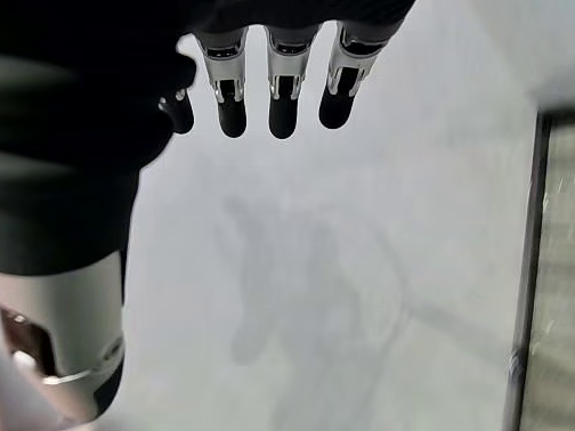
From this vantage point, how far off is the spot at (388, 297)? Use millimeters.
405 mm from the camera.
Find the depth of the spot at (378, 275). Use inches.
The camera is 15.6 in from the spot at (378, 275).
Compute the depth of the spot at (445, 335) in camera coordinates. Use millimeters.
Roughly 478 mm from the viewpoint.
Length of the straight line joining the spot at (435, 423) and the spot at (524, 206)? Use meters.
It comes to 0.396 m.
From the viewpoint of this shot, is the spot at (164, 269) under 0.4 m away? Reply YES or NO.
YES
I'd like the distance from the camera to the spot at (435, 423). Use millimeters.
Roughly 458 mm.
